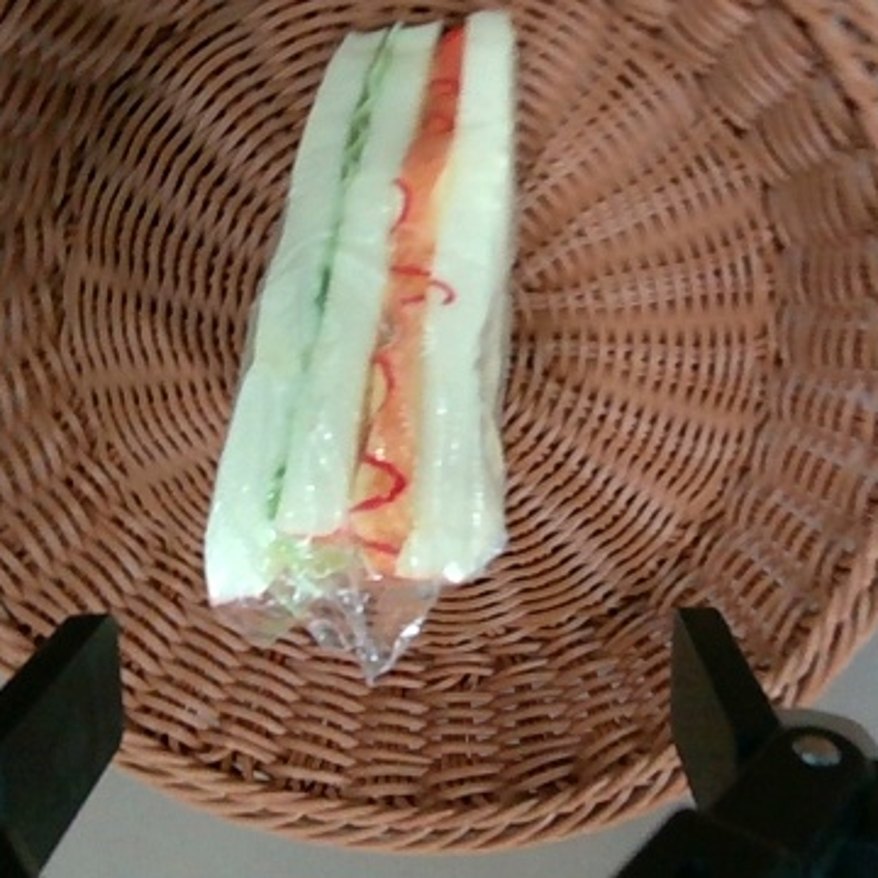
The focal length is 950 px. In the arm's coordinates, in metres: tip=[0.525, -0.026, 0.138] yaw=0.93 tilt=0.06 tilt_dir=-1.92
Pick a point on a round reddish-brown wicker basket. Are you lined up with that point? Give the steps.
Round reddish-brown wicker basket: at (764, 198)
Going straight down, the gripper lands at: (466, 569)
Error right in the image ≈ 0.075 m
Error up in the image ≈ 0.061 m
Image right, in the arm's axes = (cos(yaw), sin(yaw)) = (cos(0.93), sin(0.93)) = (0.598, 0.802)
Image up, in the arm's axes = (-sin(yaw), cos(yaw)) = (-0.802, 0.598)
Move = error right × image right + error up × image up = 0.075 × (0.598, 0.802) + 0.061 × (-0.802, 0.598) = (-0.004, 0.097) m
New position = tip + move = (0.525, -0.026) + (-0.004, 0.097) = (0.521, 0.071) m
Distance to move = √((-0.004)² + 0.097²) = 0.097 m
Lined up (within 0.02 m)? 0.097 ≥ 0.02, so no
